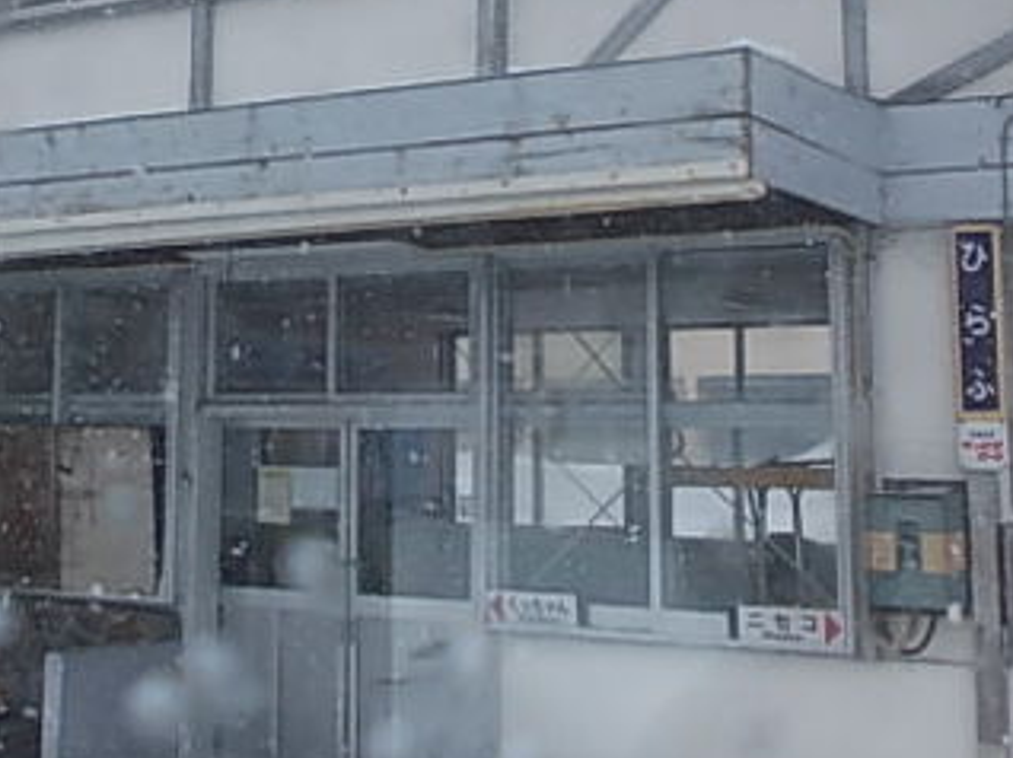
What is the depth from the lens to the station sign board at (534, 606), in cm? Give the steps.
Opposite edges: (487, 606), (580, 612)
Physical span across the view ≈ 39.5 cm
Span in pixels = √((580 - 487)² + (612 - 606)²) = 93 px
Focal length ≈ 1930 px
Distance from the camera = focal length × physical span / span in pixels = 1930 × 39.5 / 93 = 819.7 cm
